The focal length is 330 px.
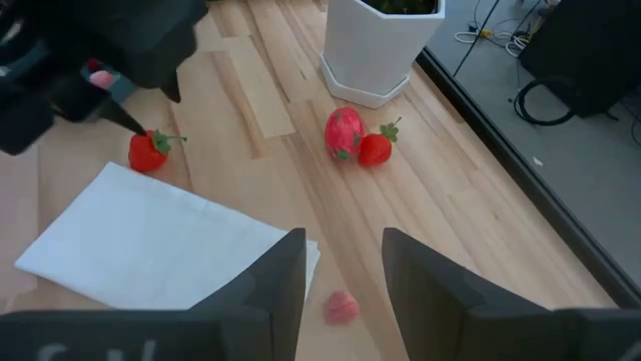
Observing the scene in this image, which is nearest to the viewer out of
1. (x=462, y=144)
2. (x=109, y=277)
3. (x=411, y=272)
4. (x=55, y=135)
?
(x=411, y=272)

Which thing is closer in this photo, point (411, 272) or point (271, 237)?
point (411, 272)

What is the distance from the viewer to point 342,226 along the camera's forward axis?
1.141 ft

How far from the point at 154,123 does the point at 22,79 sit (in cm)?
19.7

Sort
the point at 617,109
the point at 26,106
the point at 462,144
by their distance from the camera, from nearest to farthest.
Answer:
the point at 26,106 → the point at 462,144 → the point at 617,109

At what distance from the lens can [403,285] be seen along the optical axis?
8.8cm

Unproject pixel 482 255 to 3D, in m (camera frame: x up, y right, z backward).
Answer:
(-0.081, 0.181, -0.359)

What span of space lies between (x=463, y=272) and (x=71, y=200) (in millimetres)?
361

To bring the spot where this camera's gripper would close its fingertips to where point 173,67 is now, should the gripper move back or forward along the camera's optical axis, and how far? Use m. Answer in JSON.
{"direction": "forward", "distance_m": 0.079}

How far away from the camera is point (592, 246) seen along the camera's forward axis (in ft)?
1.230

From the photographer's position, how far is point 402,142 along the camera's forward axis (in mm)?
431

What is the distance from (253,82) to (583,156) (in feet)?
6.569

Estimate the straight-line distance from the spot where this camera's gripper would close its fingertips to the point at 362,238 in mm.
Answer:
240

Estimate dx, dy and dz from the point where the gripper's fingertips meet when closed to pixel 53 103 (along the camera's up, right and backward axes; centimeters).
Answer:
(6.5, -16.7, -8.1)

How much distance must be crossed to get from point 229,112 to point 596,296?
0.473m

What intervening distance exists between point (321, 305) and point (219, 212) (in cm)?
13.2

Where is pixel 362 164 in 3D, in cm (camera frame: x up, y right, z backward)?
(2.1, 5.3, -39.8)

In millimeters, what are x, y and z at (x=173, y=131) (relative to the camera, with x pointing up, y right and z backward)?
(58, -168, -378)

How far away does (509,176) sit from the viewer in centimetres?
43.2

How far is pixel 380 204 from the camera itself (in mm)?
372

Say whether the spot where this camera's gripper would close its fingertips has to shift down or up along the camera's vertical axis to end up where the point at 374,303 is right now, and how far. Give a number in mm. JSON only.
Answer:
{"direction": "down", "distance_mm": 96}

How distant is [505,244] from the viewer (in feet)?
1.223

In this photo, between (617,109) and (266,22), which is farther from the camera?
(617,109)

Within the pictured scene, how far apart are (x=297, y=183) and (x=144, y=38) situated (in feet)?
0.746

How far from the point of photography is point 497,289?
6.7 cm

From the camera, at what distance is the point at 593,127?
6.239ft
